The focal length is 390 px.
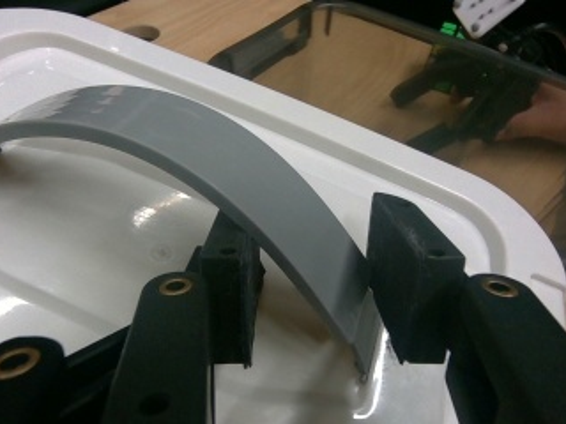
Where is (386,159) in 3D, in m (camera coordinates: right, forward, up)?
(0.040, 0.150, 0.020)

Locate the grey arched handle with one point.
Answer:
(197,154)

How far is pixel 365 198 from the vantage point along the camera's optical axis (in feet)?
0.475

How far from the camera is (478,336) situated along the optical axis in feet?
0.207

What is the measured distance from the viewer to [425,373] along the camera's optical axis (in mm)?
97

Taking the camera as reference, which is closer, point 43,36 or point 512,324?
point 512,324

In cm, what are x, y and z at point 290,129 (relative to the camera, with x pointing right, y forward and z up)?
(0.3, 15.6, 3.3)

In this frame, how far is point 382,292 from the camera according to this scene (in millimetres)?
92

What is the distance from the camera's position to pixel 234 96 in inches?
6.29

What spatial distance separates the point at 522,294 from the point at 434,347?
2.0 cm

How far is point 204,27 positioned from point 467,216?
1.595ft

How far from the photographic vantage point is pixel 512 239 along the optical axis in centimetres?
13.1

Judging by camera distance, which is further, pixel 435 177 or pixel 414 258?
pixel 435 177

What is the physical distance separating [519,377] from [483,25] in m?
0.343

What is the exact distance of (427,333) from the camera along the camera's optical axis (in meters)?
0.077

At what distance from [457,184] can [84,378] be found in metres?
0.139

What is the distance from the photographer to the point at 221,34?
510 millimetres

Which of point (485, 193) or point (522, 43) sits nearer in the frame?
point (485, 193)
